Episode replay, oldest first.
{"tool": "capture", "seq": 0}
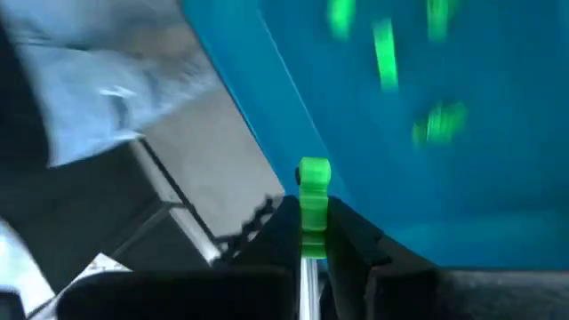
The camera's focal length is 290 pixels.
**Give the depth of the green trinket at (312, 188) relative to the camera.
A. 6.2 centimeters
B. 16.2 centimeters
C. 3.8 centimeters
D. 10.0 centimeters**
D

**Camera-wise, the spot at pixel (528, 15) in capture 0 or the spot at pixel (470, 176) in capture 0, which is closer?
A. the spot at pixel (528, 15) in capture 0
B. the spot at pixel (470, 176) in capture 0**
A

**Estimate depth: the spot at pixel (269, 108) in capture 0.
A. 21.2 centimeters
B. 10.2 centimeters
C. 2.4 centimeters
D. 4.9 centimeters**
A

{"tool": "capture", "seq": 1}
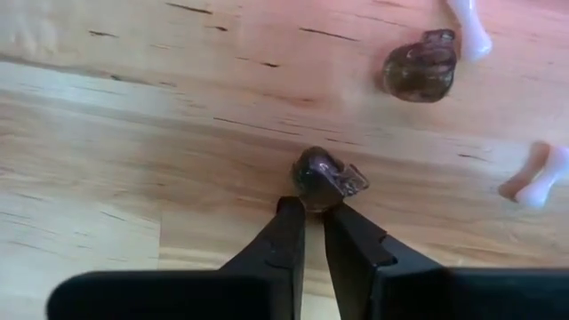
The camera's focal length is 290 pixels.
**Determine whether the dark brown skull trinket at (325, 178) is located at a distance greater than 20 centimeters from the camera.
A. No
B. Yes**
A

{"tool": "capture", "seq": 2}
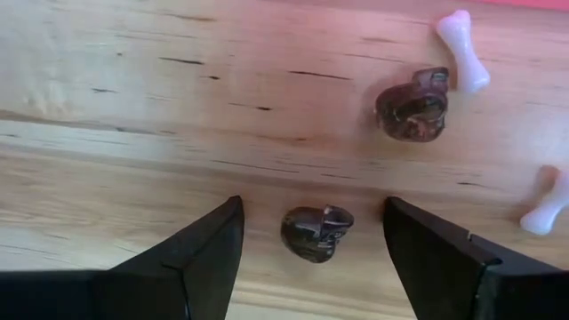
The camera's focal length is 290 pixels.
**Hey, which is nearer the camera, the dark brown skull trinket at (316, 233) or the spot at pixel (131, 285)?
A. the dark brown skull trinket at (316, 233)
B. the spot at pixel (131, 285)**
B

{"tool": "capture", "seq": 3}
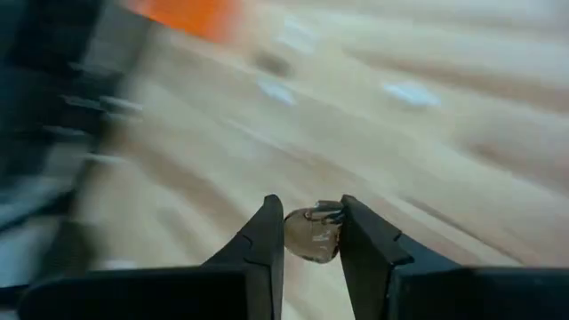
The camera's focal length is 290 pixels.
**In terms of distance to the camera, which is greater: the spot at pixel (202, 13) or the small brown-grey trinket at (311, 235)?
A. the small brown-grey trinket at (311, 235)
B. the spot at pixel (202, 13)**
B

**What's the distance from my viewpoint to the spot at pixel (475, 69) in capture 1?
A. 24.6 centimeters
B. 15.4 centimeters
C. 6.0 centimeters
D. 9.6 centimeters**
D

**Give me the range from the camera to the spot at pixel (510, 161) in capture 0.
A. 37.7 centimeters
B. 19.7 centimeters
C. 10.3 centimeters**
B

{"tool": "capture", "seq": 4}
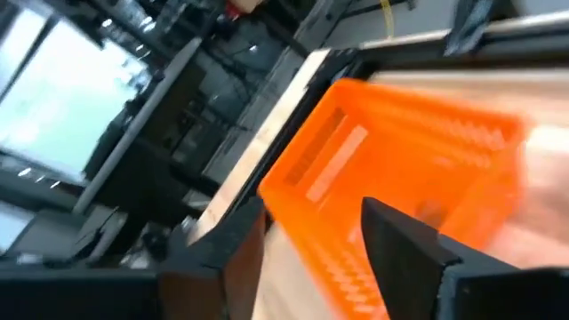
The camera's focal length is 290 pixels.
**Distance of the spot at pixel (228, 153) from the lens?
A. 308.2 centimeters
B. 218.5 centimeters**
A

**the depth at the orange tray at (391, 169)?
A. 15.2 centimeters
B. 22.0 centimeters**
B

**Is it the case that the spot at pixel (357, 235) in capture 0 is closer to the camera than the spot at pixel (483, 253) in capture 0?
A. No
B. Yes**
B

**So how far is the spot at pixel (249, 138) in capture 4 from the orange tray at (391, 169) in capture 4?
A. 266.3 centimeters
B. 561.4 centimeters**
A

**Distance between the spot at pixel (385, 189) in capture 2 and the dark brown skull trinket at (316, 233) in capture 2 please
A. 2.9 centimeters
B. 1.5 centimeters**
A

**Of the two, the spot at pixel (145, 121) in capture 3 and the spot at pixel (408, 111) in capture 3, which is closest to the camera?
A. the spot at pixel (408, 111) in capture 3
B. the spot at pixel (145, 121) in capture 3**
A

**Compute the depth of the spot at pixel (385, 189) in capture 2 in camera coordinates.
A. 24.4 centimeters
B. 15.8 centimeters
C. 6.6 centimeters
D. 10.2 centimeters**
D

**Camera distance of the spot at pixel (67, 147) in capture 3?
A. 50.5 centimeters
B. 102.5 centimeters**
A

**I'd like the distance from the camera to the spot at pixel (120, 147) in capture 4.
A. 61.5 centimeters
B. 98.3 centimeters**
A

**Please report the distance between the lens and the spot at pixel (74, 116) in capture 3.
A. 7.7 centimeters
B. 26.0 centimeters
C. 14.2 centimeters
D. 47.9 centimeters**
D

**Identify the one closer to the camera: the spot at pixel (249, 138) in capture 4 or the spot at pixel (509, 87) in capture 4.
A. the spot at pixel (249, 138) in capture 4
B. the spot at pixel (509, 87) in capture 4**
B

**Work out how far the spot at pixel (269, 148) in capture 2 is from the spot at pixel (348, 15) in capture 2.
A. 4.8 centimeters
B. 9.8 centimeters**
A

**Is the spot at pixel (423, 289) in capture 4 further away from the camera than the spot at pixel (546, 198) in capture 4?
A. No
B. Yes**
A

